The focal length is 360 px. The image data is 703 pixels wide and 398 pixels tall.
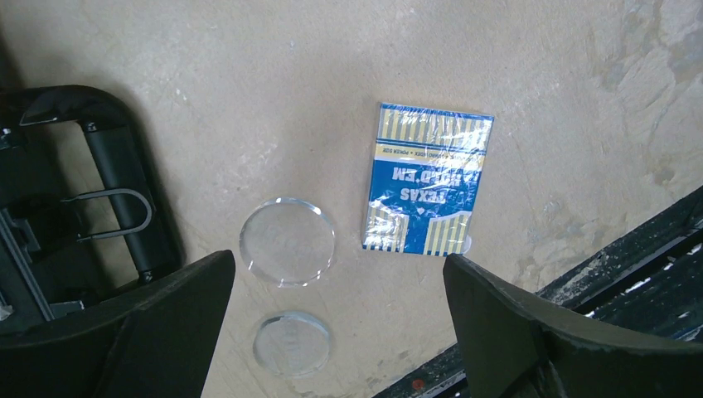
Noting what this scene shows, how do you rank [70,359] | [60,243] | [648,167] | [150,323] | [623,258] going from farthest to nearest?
[623,258]
[648,167]
[60,243]
[150,323]
[70,359]

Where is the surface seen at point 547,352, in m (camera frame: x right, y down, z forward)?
(0.038, 0.031, 0.071)

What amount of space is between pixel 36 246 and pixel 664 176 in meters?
0.38

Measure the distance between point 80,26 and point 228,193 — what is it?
0.402 feet

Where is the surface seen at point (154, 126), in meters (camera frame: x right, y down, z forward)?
(-0.124, -0.045, 0.218)

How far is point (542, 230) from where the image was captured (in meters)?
0.25

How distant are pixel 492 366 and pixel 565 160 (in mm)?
183

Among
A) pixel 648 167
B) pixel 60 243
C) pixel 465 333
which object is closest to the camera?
pixel 465 333

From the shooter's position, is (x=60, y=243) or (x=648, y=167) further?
(x=648, y=167)

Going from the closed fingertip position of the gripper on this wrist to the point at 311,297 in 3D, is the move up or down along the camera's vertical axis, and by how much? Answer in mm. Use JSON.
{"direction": "down", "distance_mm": 46}

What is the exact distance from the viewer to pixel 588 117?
224mm

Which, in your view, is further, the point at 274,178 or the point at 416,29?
the point at 274,178

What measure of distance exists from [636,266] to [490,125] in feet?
0.55

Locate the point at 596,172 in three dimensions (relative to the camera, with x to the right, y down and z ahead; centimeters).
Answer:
(16.0, -1.8, 23.7)

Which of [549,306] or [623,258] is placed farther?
[623,258]

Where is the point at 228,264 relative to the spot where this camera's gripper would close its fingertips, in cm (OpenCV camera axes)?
(-4.3, 0.1, -0.7)

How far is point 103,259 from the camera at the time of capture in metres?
0.24

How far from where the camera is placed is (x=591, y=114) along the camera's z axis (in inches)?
8.80

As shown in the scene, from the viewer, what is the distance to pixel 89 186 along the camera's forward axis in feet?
0.74

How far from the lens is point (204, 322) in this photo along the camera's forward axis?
117 millimetres

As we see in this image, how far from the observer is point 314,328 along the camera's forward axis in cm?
26.8

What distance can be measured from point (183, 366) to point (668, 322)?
34.0 centimetres

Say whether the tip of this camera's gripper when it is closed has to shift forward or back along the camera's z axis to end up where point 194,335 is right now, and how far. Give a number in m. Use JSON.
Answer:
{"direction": "back", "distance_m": 0.037}

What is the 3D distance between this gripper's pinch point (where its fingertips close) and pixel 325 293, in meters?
0.12

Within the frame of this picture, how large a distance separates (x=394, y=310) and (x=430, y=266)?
0.04 meters

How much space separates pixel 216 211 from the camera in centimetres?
23.8

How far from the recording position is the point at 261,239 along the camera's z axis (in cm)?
24.2
